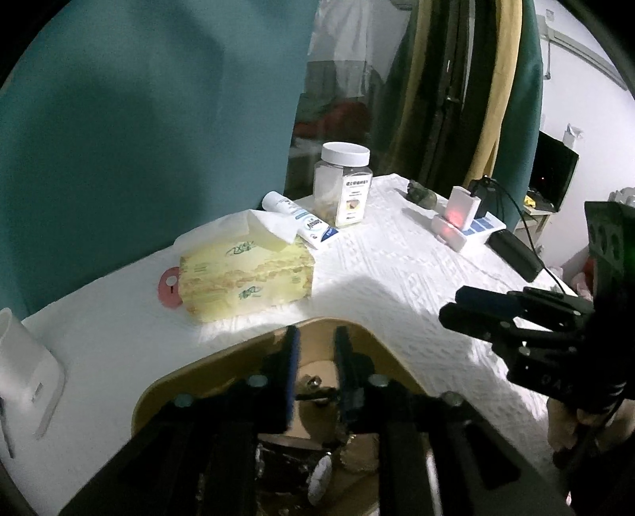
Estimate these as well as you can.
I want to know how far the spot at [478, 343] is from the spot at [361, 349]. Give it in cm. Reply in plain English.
The spot at [478, 343] and the spot at [361, 349] sit about 15.4 cm from each other.
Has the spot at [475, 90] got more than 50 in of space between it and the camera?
Nope.
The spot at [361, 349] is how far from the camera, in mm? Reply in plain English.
The spot at [361, 349] has a depth from the camera of 163 mm.
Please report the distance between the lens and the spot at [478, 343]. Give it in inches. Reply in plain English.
Measured from the camera, the spot at [478, 343] is 8.4 in away.
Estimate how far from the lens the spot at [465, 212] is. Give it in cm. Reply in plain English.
The spot at [465, 212] sits 31.6 cm from the camera.
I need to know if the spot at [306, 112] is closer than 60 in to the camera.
Yep.
